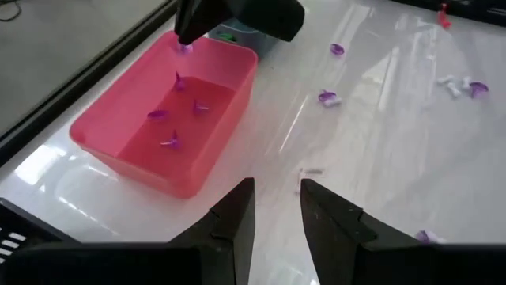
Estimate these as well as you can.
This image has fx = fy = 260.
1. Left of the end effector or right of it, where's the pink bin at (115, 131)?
The pink bin at (115, 131)? left.
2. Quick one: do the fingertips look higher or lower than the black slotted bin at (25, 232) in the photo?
The fingertips are higher in the photo.
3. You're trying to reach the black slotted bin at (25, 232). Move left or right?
Left, I think.
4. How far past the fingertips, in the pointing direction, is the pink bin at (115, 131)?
Approx. 6.8 inches.
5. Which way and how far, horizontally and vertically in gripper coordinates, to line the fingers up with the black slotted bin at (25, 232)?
Shift 8.6 inches left and 3.9 inches down.
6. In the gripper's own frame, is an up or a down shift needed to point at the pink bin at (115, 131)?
It's down in the gripper's frame.
